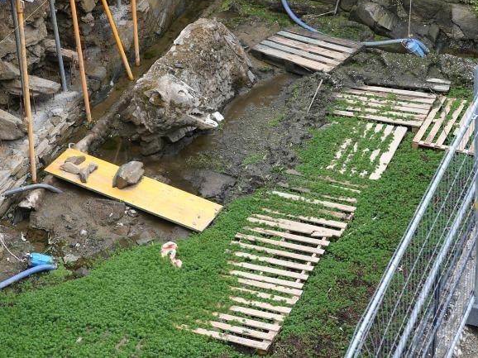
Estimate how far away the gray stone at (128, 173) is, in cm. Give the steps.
Opposite edges: (114, 175), (144, 175)
Real span: about 29.1 cm
Apparent span = 144 - 114 = 30 px
Focal length: about 1050 px
Depth = focal length * real span / apparent span = 1050 * 29.1 / 30 = 1018.5 cm
